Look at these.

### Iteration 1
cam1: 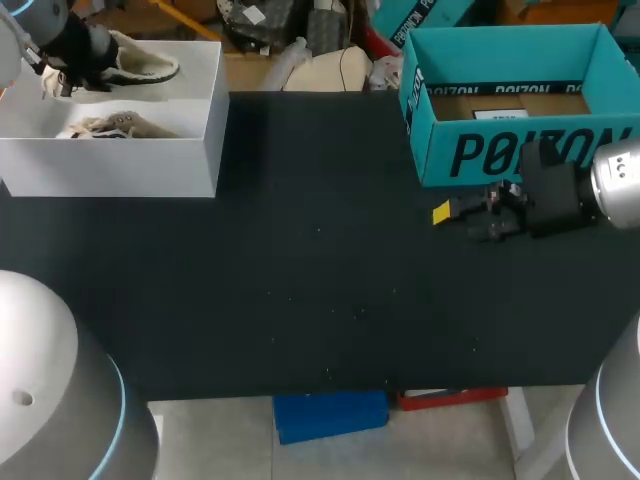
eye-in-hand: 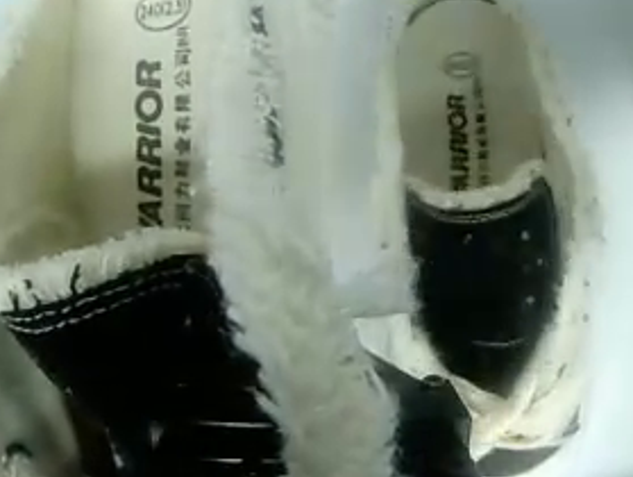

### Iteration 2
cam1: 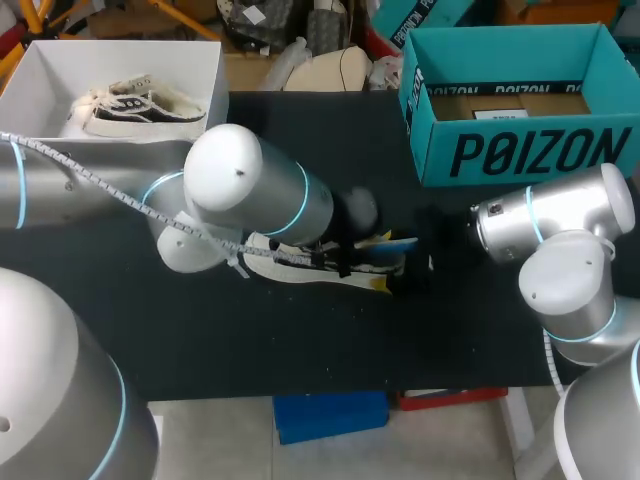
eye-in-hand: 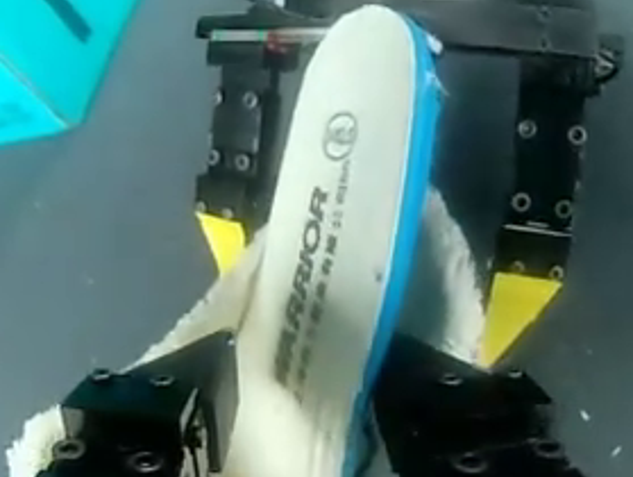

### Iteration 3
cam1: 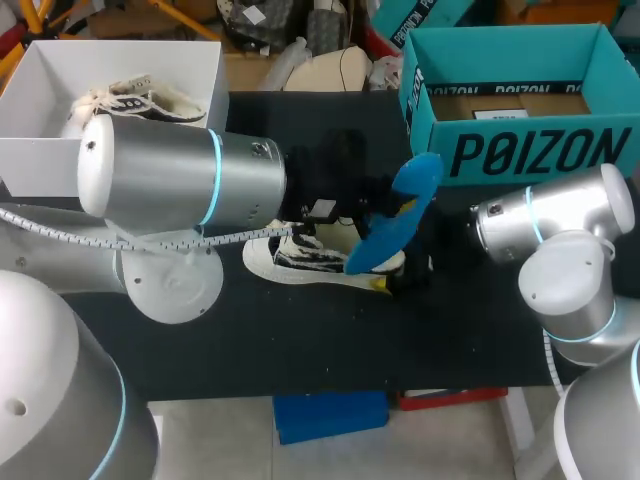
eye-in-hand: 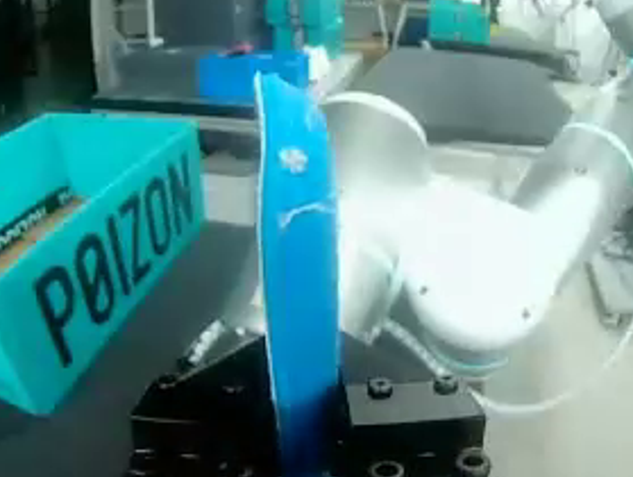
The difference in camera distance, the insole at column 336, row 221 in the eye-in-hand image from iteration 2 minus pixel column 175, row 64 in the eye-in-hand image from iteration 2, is -16 centimeters.
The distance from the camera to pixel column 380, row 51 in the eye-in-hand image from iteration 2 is 10 centimeters.
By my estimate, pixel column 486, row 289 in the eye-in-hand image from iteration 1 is 16 centimeters from the camera.
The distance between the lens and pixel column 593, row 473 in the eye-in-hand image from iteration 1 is 21 centimeters.
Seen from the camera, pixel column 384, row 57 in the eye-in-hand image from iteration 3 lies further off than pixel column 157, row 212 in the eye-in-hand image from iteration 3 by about 132 centimeters.
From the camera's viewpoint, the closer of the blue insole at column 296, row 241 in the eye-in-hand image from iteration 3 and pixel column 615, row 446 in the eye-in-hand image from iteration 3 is the blue insole at column 296, row 241 in the eye-in-hand image from iteration 3.
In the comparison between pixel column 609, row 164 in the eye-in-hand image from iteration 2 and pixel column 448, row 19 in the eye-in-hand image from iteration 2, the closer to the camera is pixel column 448, row 19 in the eye-in-hand image from iteration 2.
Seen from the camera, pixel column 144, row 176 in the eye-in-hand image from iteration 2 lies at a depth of 24 centimeters.
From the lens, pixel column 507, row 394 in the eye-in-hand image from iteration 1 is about 16 centimeters away.
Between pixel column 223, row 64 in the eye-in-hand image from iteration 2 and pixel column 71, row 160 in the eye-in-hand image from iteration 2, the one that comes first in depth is pixel column 223, row 64 in the eye-in-hand image from iteration 2.
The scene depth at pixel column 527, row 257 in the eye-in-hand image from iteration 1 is 16 centimeters.
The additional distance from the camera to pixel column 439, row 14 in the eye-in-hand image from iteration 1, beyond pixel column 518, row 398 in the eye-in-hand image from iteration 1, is 5 centimeters.
